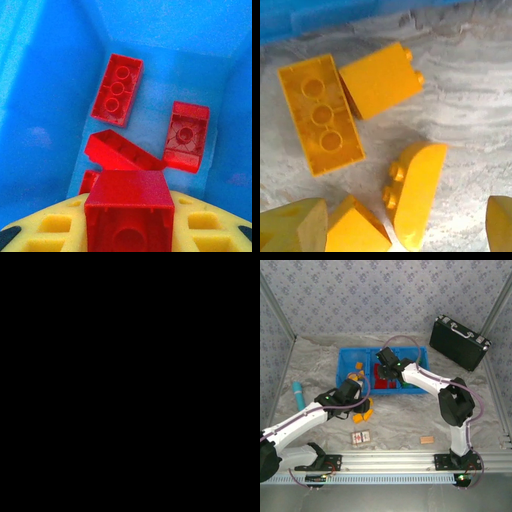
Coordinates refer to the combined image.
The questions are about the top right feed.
Prompt: Robot: what's my move to the blue tray at [270, 3] in my own frame, on all axes?
Response: Travel 2.4 inches to the left, 2.2 inches up and 2.7 inches forward.

